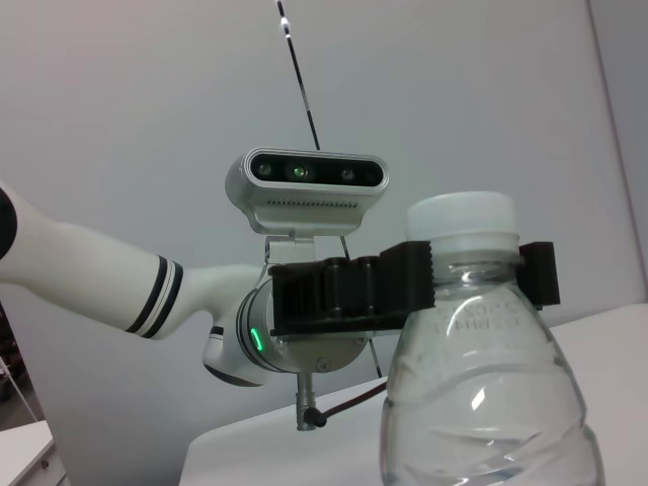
Operator: Distance of the spot at [31, 69] relative to the spot at [60, 205]? (Unit: centimeters) Roughly is fine. Number only.
Robot: 16
Operator: Range to the spot at [31, 69]? (Unit: centimeters) Roughly is fine. Number only.
Robot: 72
Operator: Estimate how far from the lens the spot at [164, 373] is. (Unit: centimeters) Roughly is fine. Number only.
Robot: 75
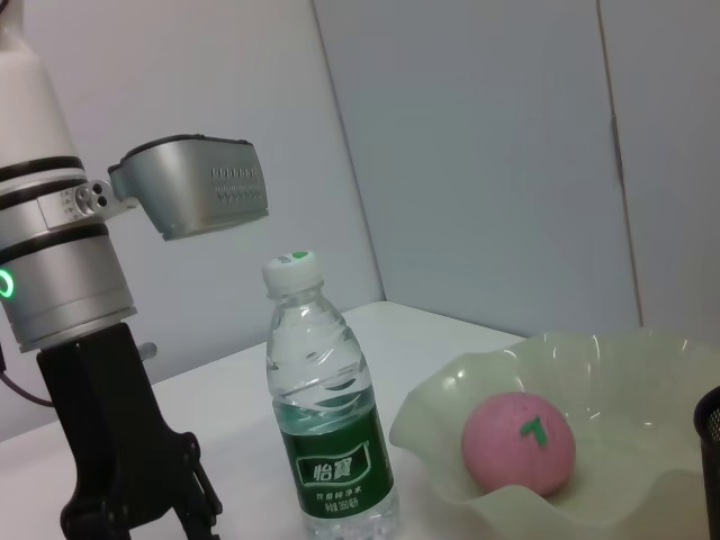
Operator: Distance of the spot at [316, 449] relative to the spot at [669, 233]? (Unit: centimeters) Roughly is fine. Number only.
Robot: 30
Operator: Range to the spot at [18, 207]? (Unit: centimeters) Roughly is fine. Number only.
Robot: 31
Operator: Estimate how far from the lens the spot at [501, 360] is. (Unit: centimeters) Roughly is fine. Number only.
Robot: 51
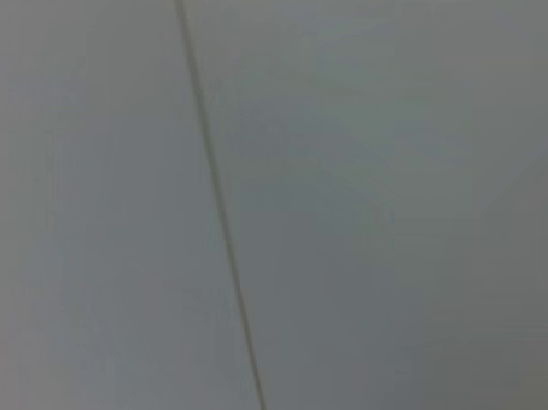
Operator: Distance of the spot at [414, 154] relative to the spot at [267, 135]? (Unit: centimeters) Roughly is fine. Number only.
Robot: 10
Operator: Range to the spot at [132, 339]? (Unit: centimeters) Roughly is fine. Number only.
Robot: 53
Operator: Estimate how far from the lens the spot at [267, 135] is. (Unit: centimeters) Roughly is fine. Number only.
Robot: 41
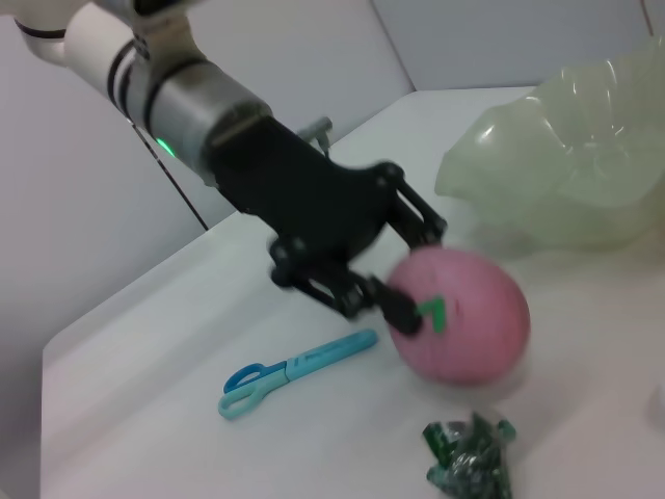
Operator: Distance of the spot at [207, 172] relative to the spot at [55, 360]? (Unit: centimeters) Roughly is fine. Number only.
Robot: 46
Operator: Range to the spot at [207, 172]? (Unit: centimeters) Roughly is fine. Number only.
Robot: 34
Operator: Estimate how far from the lens the spot at [200, 437] is. (Unit: centimeters) Roughly is fine. Number only.
Robot: 44
